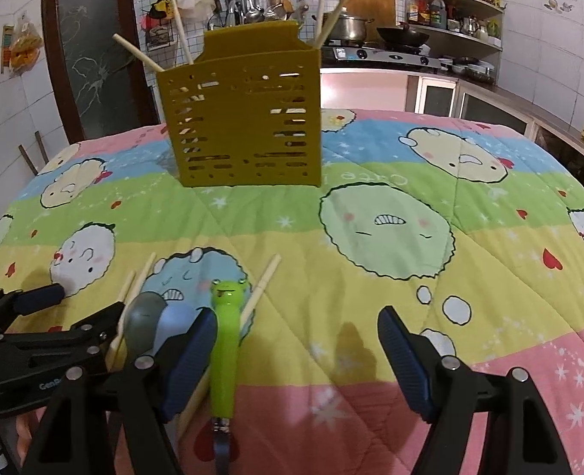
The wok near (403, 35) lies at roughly 1032 millimeters from the camera.
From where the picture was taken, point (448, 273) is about 165 millimeters away.
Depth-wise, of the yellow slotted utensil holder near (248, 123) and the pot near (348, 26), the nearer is the yellow slotted utensil holder.
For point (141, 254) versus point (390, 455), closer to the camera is point (390, 455).
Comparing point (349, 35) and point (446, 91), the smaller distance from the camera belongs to point (349, 35).
